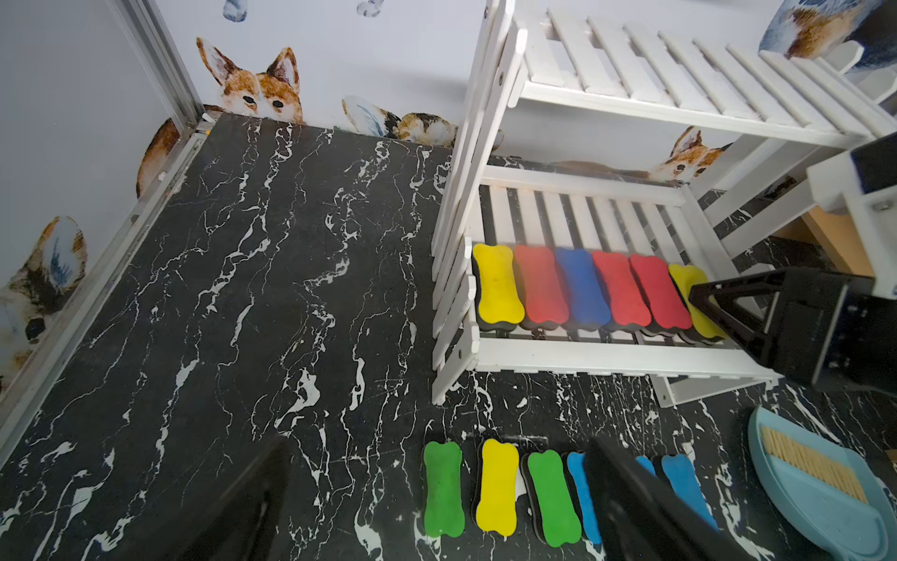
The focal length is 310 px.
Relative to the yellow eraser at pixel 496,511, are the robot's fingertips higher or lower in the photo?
higher
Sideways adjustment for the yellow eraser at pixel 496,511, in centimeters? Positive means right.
+5.4
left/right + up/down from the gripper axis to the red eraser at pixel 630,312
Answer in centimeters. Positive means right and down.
[+15.9, +5.5]
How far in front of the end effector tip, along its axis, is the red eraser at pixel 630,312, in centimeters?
15.5
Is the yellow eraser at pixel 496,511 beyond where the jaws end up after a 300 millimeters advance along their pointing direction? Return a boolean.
false
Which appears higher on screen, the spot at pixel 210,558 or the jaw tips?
the jaw tips
